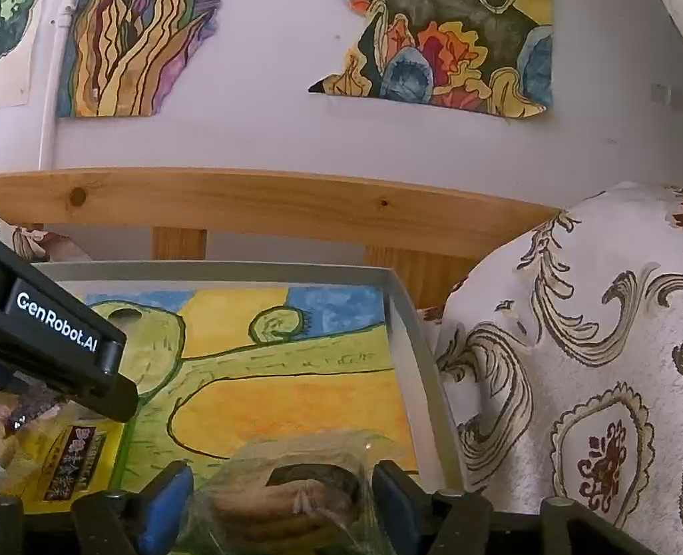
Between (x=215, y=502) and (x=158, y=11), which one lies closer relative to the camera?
(x=215, y=502)

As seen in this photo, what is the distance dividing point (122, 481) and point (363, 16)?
0.458 meters

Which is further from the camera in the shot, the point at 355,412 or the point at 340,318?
the point at 340,318

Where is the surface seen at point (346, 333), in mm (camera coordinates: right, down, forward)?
(3, 35, 309)

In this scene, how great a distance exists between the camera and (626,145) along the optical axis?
448mm

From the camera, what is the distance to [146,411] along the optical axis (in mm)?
226

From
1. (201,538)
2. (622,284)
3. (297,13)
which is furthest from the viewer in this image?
(297,13)

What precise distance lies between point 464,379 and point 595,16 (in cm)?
44.1

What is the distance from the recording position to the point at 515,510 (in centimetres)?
15.7

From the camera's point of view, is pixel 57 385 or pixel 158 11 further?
pixel 158 11

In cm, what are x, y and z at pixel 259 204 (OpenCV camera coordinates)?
(-6.7, -6.2, 41.3)

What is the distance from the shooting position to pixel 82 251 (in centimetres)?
43.4

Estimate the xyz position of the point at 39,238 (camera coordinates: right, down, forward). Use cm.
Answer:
(-28.6, -4.6, 41.6)

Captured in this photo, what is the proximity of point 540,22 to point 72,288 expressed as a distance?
0.499 metres

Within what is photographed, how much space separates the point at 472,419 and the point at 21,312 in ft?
0.614

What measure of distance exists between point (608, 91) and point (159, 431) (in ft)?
1.670

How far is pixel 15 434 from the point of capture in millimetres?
172

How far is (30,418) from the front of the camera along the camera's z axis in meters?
0.181

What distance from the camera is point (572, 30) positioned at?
43.6cm

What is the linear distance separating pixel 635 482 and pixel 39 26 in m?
0.677

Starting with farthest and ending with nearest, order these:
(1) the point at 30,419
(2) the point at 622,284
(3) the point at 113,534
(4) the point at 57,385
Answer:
(2) the point at 622,284, (1) the point at 30,419, (4) the point at 57,385, (3) the point at 113,534

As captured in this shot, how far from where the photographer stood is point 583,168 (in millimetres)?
455

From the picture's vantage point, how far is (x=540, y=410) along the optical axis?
202mm
